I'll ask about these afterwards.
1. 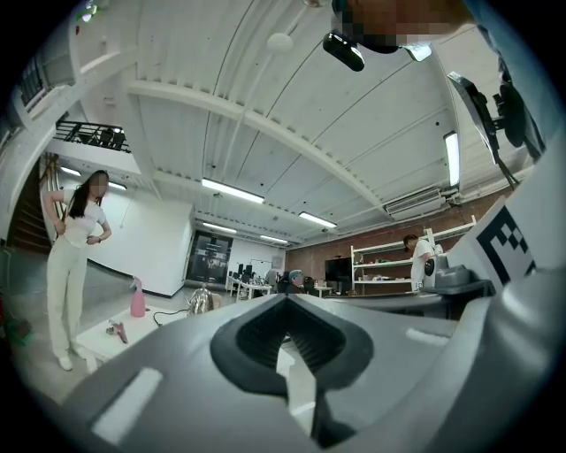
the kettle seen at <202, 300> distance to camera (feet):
2.1
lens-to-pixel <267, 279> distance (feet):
12.8
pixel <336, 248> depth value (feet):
15.7
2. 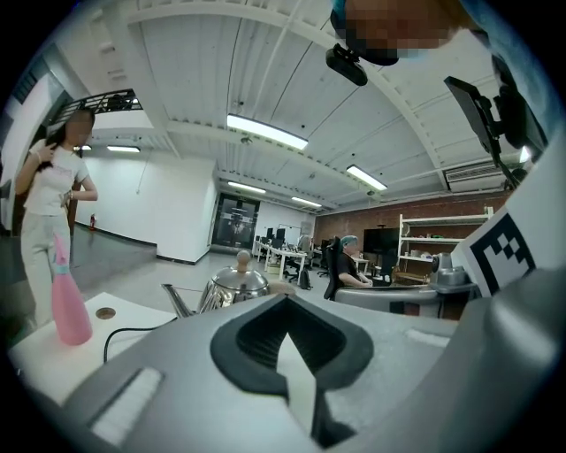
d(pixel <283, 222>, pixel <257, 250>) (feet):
4.8
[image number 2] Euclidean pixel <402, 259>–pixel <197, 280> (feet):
15.7
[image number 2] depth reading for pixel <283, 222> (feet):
16.8
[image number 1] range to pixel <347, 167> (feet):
7.0
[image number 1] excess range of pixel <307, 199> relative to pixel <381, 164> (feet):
4.5
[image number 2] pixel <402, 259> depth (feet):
9.2
